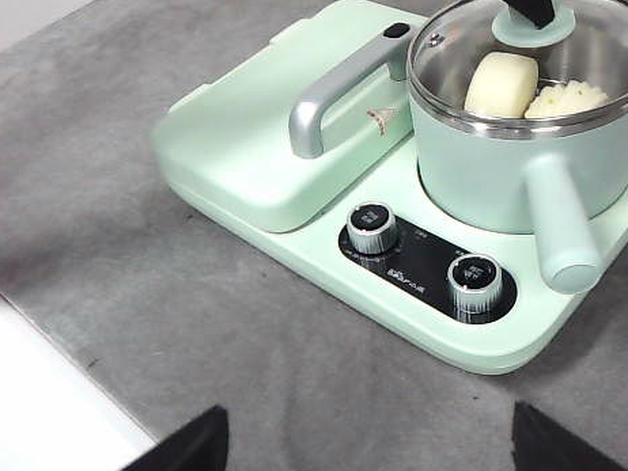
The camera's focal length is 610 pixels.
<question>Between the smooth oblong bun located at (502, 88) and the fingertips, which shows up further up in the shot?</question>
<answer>The smooth oblong bun located at (502, 88) is further up in the shot.</answer>
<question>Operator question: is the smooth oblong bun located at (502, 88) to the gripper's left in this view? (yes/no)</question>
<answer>no</answer>
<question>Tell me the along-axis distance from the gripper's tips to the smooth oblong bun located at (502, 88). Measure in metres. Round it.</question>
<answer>0.31 metres in the pointing direction.</answer>
